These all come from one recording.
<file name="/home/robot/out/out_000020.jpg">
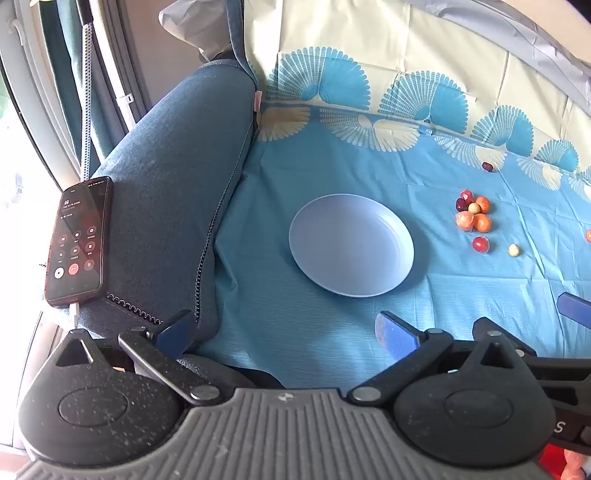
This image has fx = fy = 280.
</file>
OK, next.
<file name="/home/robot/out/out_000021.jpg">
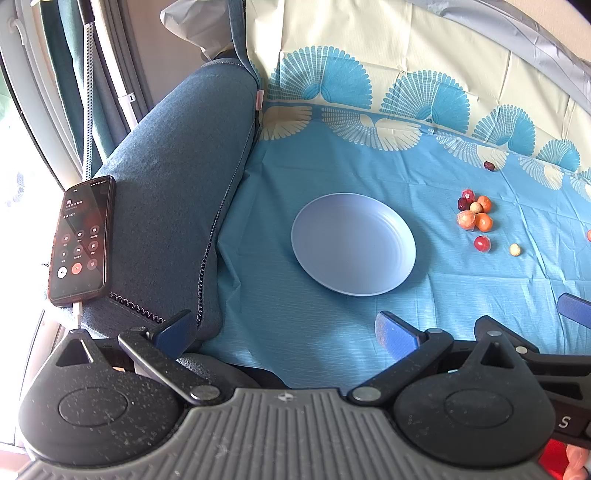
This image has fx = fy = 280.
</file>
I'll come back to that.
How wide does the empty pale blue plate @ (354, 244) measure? Approx. 8.0 inches
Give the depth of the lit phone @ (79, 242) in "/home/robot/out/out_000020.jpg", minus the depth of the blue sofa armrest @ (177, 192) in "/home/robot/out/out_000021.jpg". -4.1 inches
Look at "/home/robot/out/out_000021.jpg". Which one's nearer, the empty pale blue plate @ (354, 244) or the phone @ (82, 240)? The phone
